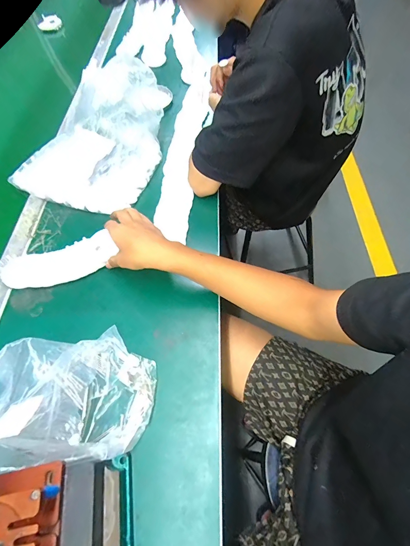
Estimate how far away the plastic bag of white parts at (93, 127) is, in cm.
60.3
